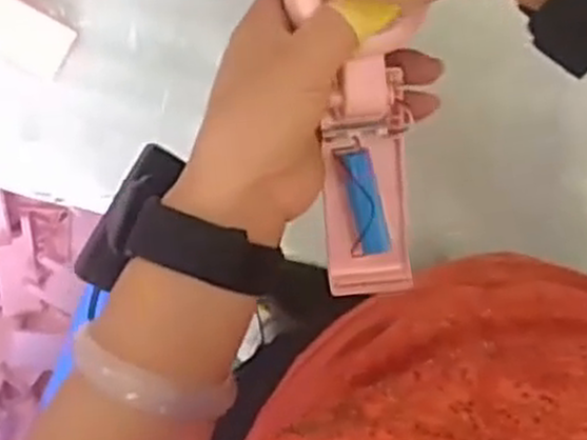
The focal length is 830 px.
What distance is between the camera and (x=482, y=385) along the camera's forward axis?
293 millimetres

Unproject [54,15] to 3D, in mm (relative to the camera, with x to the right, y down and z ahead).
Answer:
(-163, -139, 541)

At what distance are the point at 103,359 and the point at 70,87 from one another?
262 mm

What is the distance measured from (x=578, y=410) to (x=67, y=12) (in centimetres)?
41.3

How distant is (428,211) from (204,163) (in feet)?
0.768

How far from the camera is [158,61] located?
0.546 meters

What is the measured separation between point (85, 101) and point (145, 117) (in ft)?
0.142

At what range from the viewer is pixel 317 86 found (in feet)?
1.117

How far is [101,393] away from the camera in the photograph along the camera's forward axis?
341 millimetres

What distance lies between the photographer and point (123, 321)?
1.132 feet

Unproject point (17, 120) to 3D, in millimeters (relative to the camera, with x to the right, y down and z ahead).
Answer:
(-187, -67, 546)

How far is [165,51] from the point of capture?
0.545 m

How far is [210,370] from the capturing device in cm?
35.3

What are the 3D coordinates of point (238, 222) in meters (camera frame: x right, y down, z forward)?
(-0.022, 0.001, 0.335)

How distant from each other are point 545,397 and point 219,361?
134 millimetres

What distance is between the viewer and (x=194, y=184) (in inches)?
13.45

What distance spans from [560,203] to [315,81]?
25.8 cm

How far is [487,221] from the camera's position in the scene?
53.7 cm
